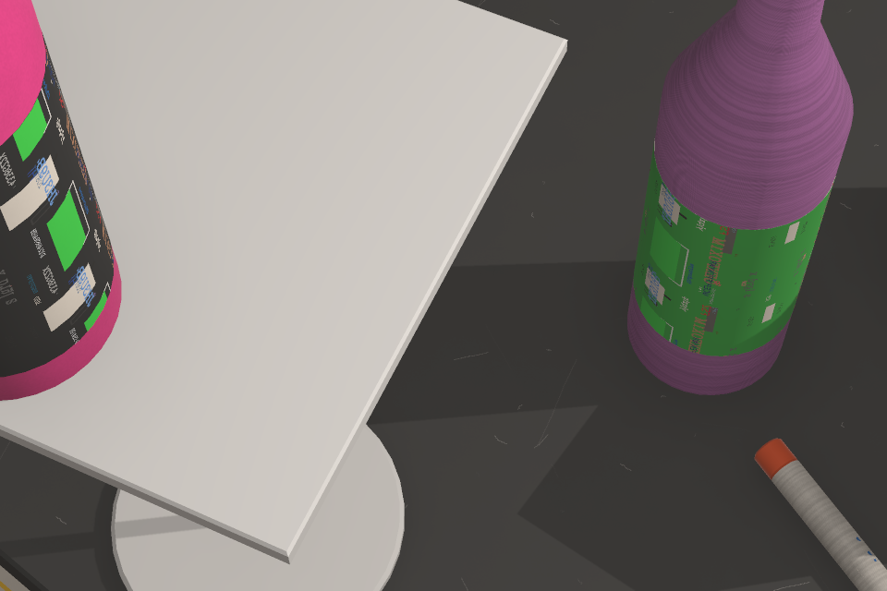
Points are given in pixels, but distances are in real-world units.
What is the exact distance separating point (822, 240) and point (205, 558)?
0.34 metres

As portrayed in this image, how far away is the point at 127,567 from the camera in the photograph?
827mm

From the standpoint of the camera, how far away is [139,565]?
827 millimetres

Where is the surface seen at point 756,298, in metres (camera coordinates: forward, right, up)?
(0.796, 0.136, -0.001)

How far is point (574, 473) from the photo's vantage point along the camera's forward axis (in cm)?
85.6

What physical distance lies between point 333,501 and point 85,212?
0.35 metres

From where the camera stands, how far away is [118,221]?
0.58 m

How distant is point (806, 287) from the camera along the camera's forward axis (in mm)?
904

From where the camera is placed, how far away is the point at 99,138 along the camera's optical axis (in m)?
0.60

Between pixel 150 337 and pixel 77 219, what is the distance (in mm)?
63

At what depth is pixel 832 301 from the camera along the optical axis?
900 millimetres

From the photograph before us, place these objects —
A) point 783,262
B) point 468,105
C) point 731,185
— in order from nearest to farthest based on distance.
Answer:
point 468,105, point 731,185, point 783,262

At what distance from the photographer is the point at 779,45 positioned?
675 mm

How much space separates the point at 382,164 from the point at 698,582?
12.69 inches

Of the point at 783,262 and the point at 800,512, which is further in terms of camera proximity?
the point at 800,512

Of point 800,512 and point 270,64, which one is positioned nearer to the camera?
point 270,64

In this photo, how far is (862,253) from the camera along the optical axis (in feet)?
3.00

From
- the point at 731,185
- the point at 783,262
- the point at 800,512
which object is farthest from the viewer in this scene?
the point at 800,512

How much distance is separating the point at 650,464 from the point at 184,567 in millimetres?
220

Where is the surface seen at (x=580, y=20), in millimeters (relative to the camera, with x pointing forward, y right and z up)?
(987, 74, 148)

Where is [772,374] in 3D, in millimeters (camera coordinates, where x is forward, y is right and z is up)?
(880, 158, -38)

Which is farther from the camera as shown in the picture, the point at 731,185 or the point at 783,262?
the point at 783,262

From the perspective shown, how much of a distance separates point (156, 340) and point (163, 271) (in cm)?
2.5
